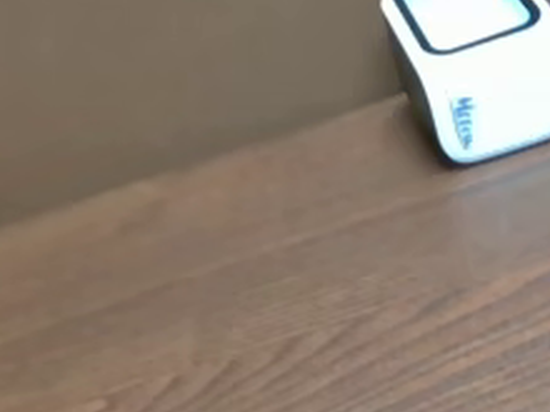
closest to lens, pixel (248, 233) or pixel (518, 395)	pixel (518, 395)
which farther pixel (168, 275) or pixel (171, 403)	pixel (168, 275)
distance camera to pixel (101, 250) (cm)	54.5
